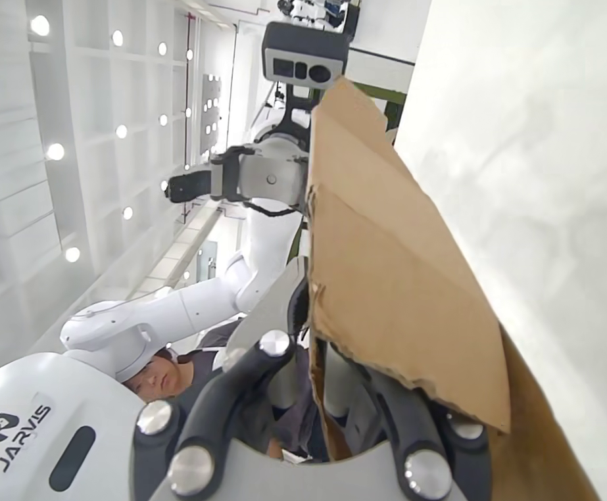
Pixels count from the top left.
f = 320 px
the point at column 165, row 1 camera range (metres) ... 6.1
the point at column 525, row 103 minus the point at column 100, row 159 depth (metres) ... -5.0
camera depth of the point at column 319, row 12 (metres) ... 4.2
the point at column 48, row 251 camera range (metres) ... 4.6
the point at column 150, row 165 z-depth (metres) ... 6.5
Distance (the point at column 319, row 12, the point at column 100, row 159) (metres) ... 4.1
